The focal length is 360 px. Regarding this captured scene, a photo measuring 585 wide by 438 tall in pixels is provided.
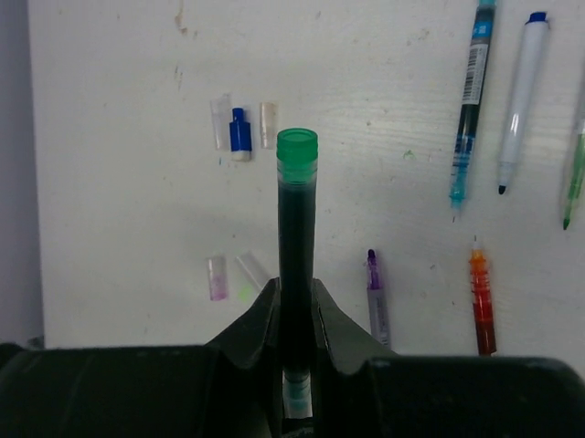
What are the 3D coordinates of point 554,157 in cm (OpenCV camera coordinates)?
(12.6, -3.3, 17.6)

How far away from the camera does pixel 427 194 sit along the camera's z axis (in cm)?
21.2

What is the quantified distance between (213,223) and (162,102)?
0.127 m

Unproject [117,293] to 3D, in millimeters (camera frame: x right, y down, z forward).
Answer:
(-216, 82, 424)

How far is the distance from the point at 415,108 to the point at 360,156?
0.044m

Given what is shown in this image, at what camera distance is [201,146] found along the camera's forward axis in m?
0.314

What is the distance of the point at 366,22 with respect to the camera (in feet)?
0.722

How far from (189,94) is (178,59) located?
0.112ft

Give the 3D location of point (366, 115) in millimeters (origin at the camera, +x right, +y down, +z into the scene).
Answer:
(42, -69, 227)

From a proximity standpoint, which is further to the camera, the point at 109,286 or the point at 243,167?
the point at 109,286

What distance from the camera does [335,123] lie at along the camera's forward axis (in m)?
0.240

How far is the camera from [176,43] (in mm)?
317

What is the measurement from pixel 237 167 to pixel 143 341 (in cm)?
24.6

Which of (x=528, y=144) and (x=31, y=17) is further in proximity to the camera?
(x=31, y=17)

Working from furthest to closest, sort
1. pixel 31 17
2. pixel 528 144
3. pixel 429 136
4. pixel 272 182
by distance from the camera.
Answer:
pixel 31 17 → pixel 272 182 → pixel 429 136 → pixel 528 144

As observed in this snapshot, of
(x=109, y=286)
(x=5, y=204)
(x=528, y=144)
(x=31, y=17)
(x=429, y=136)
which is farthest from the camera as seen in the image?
(x=5, y=204)

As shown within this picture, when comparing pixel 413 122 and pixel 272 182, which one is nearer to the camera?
pixel 413 122

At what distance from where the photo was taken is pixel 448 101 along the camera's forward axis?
20.0cm

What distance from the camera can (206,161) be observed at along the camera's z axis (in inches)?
12.31

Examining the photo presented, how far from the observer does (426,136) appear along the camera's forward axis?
208mm

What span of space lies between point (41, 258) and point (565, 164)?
2.112 ft

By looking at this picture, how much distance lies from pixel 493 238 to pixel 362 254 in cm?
7.9

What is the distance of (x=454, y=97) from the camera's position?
0.648ft
